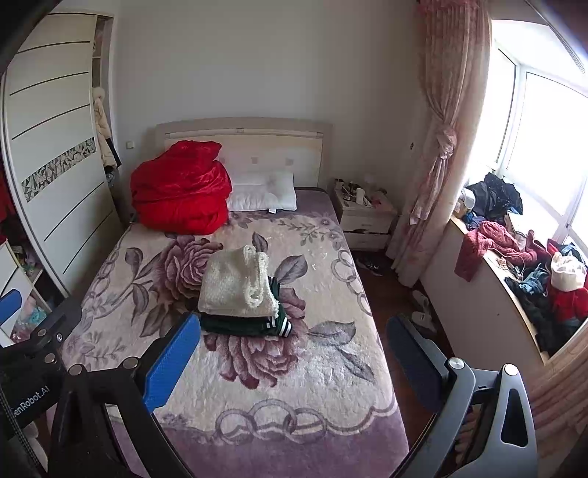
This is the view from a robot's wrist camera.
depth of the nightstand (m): 1.98
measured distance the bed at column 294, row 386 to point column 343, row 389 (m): 0.20
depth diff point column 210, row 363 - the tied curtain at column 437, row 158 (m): -0.46
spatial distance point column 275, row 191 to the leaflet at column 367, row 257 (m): Leaflet not found.
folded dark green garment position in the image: column 243, row 325
